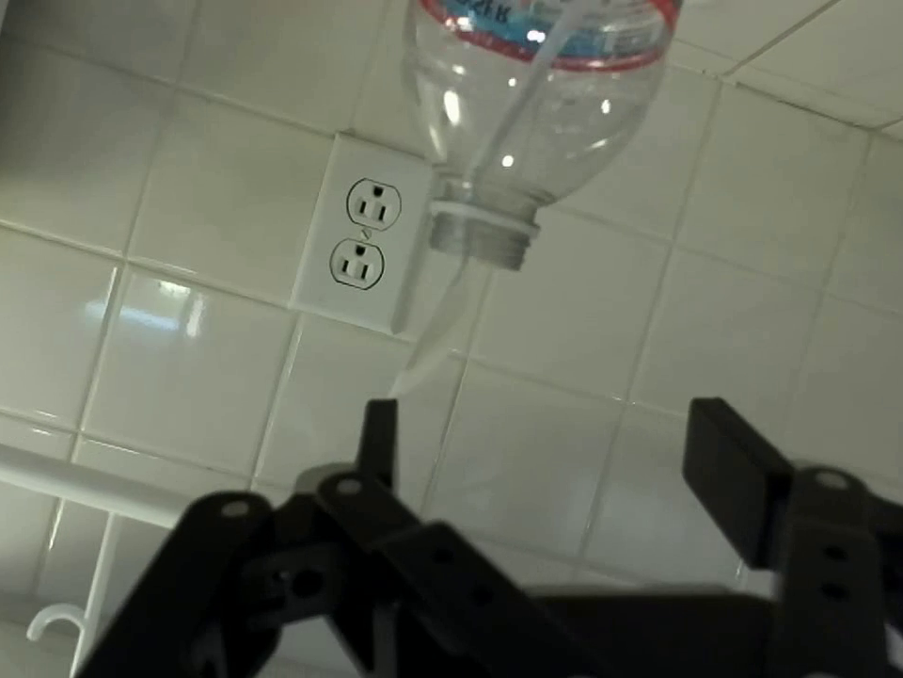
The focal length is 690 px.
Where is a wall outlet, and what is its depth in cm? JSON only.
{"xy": [368, 234], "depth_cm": 43.3}
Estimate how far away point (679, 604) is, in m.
0.09
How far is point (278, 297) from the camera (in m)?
0.43
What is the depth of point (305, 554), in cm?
11.3
